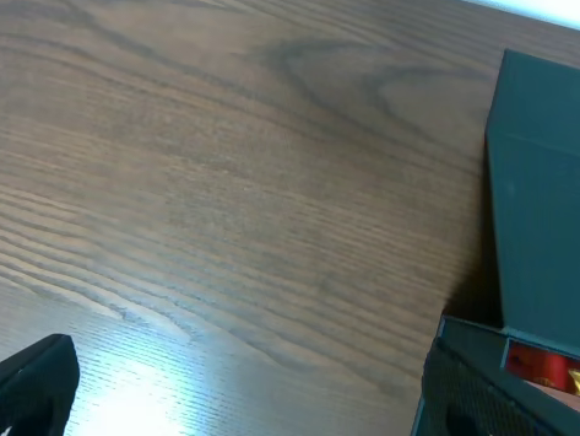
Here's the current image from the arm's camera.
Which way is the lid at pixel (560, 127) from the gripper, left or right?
I'm going with right.
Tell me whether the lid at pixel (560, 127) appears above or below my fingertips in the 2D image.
The lid at pixel (560, 127) appears above the fingertips in the 2D image.
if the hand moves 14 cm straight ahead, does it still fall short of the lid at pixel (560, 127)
Yes
